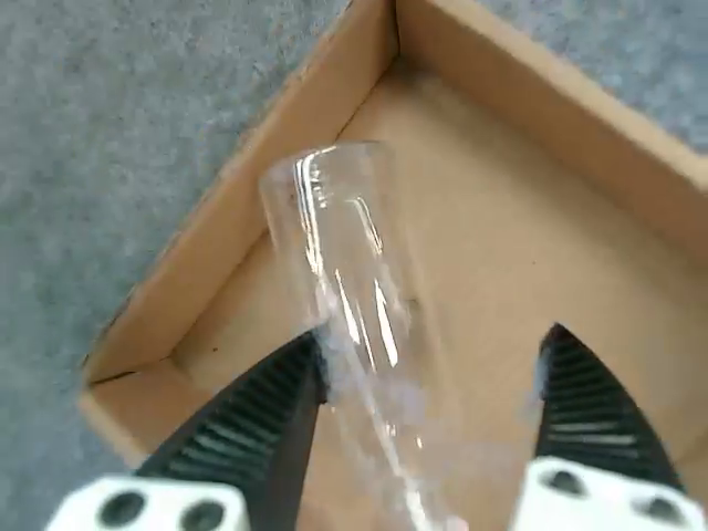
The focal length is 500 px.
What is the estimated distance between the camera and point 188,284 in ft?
0.531

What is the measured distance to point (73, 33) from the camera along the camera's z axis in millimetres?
193

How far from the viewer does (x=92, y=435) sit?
0.626 feet

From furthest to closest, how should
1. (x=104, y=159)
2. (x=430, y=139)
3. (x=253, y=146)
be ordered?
(x=104, y=159) → (x=430, y=139) → (x=253, y=146)

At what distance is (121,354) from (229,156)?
0.252 ft

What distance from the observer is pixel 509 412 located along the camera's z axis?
6.35 inches

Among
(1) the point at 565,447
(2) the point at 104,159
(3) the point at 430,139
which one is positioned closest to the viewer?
(1) the point at 565,447

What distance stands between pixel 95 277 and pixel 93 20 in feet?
0.322

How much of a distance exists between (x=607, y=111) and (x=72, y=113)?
185mm

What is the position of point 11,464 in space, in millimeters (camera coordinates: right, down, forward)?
(-136, 79, 198)

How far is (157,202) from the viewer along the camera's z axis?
187 mm

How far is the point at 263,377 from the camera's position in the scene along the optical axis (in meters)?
0.110

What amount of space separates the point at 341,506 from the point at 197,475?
0.104m

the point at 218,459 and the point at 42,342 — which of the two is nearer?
the point at 218,459

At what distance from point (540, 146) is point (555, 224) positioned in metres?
0.025

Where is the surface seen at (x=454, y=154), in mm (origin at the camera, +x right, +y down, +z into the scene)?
(33, -37, 165)

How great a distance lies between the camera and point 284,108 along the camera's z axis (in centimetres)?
14.3

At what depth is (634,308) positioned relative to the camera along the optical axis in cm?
15.5

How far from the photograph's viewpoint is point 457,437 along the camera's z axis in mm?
163

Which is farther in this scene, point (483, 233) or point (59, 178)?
point (59, 178)

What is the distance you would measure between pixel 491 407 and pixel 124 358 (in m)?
0.119

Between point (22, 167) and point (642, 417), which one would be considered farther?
point (22, 167)

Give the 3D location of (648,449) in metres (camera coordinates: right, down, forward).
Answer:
(0.050, 0.031, 0.084)
